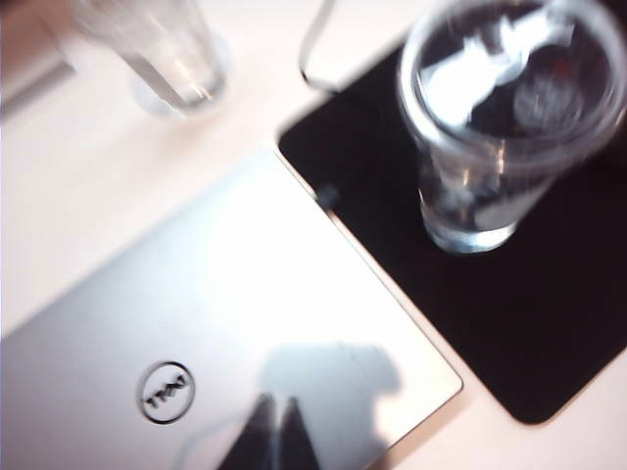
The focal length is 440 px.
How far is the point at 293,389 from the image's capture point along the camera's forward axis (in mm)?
290

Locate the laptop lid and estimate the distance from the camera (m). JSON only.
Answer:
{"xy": [226, 324], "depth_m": 0.311}

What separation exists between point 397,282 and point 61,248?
28.2 cm

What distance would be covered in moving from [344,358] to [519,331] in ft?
0.39

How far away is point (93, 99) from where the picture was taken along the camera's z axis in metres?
0.43

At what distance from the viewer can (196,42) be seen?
339 millimetres

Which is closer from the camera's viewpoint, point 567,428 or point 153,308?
point 567,428

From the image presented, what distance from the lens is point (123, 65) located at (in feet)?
1.44

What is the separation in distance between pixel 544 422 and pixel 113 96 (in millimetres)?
445

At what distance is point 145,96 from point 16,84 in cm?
15.2

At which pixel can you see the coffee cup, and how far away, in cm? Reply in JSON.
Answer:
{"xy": [490, 137], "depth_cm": 18.5}

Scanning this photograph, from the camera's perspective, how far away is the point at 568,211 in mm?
316

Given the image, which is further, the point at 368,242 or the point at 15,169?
the point at 15,169

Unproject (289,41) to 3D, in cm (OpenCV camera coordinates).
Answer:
(-3.0, -18.1, 41.4)

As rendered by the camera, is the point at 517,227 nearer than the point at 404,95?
No

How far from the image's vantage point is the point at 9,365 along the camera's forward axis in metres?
0.33

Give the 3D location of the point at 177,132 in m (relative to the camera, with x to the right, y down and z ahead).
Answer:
(-0.129, -0.093, 0.400)

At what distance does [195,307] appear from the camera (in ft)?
1.05

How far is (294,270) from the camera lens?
1.039 ft
